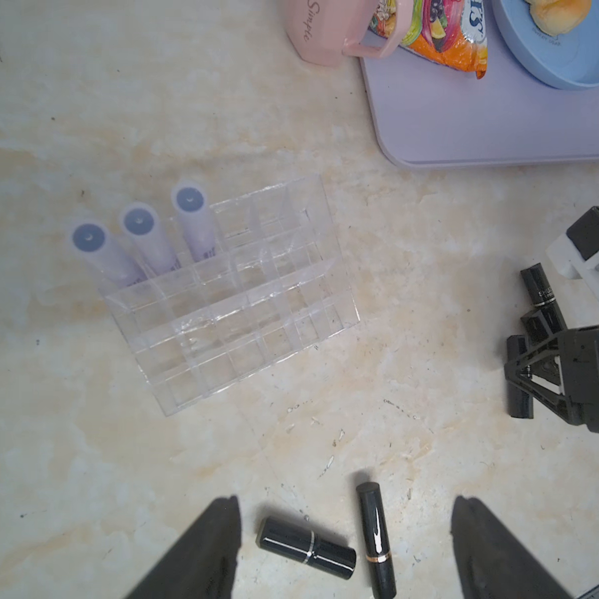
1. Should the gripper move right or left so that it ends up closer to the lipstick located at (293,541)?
left
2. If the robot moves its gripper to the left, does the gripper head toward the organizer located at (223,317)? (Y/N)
Y
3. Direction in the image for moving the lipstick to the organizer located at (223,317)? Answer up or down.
up
